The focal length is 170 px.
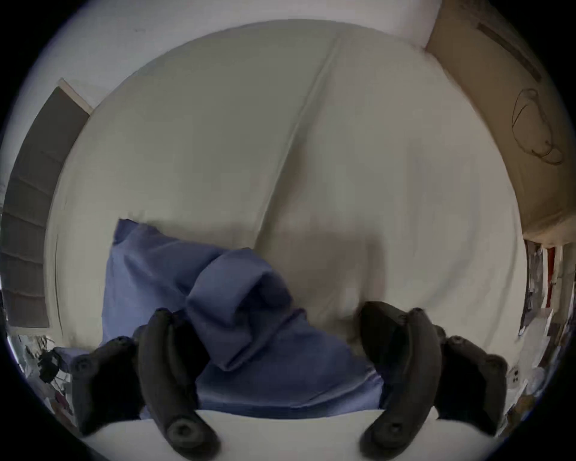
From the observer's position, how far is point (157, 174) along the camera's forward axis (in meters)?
0.106

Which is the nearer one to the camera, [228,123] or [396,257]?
[396,257]

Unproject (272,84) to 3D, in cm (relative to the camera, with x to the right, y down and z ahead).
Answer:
(-1.4, -13.0, 11.5)

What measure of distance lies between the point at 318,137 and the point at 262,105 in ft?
0.181

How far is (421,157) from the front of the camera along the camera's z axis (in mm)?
95

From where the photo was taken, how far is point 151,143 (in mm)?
115

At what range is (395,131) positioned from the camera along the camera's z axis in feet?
0.326

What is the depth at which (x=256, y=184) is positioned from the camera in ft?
0.338

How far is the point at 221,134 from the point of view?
10.7 cm

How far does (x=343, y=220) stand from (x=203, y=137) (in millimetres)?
117

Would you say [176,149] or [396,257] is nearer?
[396,257]

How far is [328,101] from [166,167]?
0.455ft

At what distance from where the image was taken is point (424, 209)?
0.088 meters

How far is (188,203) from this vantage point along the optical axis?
0.106m

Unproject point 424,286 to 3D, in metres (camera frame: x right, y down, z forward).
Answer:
(0.087, 0.035, 0.081)

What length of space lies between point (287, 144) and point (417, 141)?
104 mm

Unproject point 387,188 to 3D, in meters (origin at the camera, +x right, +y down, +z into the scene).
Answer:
(0.061, -0.026, 0.092)

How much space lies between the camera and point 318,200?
9.3cm

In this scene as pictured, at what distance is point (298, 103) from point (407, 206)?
0.355 ft

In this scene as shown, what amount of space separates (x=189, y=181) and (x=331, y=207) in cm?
9.6
